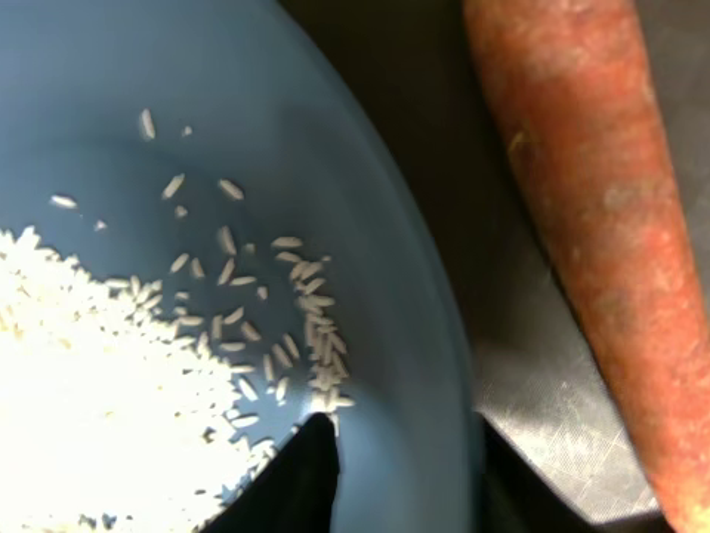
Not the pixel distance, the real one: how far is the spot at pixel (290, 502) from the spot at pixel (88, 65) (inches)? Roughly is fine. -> 4 in
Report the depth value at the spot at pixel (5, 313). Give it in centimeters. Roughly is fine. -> 14 cm
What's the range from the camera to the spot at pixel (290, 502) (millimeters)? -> 62 mm
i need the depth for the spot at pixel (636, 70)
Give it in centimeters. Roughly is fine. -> 7 cm
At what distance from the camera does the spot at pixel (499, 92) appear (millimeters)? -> 84 mm
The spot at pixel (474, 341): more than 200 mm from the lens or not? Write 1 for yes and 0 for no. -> 0
